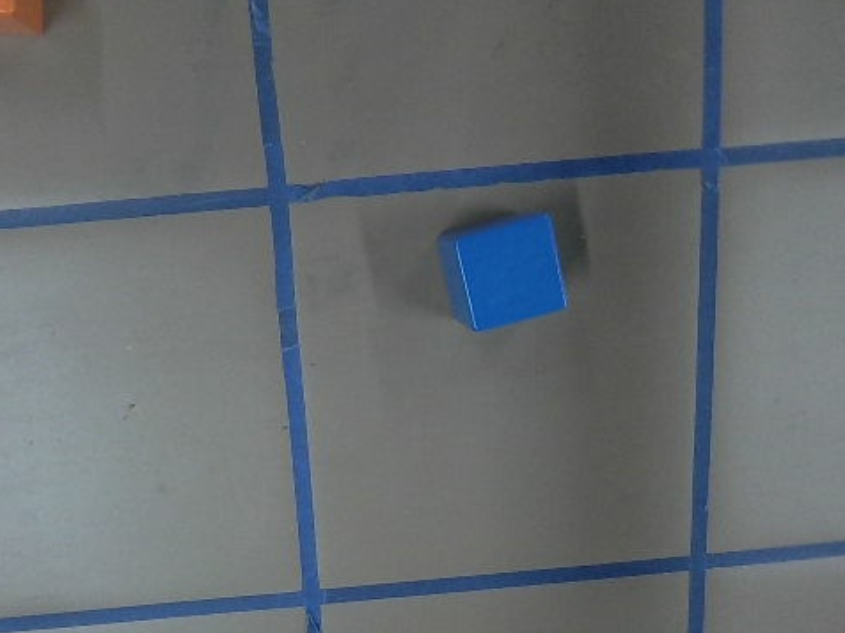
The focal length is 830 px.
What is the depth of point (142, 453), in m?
0.478
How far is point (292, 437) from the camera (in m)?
0.479
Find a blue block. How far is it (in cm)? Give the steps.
Pixel: (501, 265)
Edges: (492, 224), (515, 321)
Span in pixels = √((515 - 492)² + (321 - 224)²) = 100 px
Physical span ≈ 4.9 cm
Distance from the camera = focal length · physical span / span in pixels = 830 · 4.9 / 100 = 40.7 cm
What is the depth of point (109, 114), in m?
0.435
